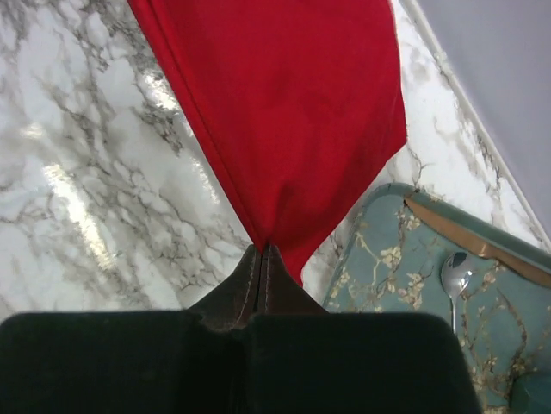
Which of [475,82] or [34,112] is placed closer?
[34,112]

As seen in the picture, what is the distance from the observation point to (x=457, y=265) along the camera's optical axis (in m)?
0.372

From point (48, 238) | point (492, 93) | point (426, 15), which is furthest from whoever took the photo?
point (426, 15)

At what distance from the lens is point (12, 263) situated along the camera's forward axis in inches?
13.14

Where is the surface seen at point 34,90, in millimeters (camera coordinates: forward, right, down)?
(353, -257, -124)

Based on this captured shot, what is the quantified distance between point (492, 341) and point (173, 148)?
415 mm

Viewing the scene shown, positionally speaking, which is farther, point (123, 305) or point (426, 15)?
point (426, 15)

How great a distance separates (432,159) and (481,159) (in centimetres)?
6.5

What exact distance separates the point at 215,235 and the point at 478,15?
0.361 meters

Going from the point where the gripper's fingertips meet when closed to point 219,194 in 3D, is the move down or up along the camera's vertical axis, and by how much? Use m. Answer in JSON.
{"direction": "up", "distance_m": 0.035}

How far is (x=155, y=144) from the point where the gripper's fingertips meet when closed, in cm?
26.2

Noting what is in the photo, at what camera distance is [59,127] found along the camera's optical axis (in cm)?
35.2

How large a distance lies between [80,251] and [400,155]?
1.195 feet

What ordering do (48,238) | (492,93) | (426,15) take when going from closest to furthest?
(48,238)
(492,93)
(426,15)

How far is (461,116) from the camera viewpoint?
16.13 inches

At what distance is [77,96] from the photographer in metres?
0.357

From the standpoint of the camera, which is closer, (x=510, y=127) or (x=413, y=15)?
(x=510, y=127)

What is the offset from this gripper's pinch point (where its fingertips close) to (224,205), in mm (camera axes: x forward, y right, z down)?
(214, -51, -23)

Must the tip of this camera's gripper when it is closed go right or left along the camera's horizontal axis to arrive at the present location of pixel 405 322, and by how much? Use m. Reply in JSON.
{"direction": "right", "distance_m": 0.019}

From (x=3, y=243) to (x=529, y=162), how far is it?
574mm

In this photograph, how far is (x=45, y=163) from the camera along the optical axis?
347mm

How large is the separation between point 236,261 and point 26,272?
0.687ft

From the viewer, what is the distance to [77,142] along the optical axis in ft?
1.156

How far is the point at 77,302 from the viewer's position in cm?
33.7

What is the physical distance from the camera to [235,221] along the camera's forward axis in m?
0.363

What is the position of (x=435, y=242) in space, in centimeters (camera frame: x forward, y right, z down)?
(38.0, 17.8, 3.8)

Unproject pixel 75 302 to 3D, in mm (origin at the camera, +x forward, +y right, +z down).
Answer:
(337, -204, 94)
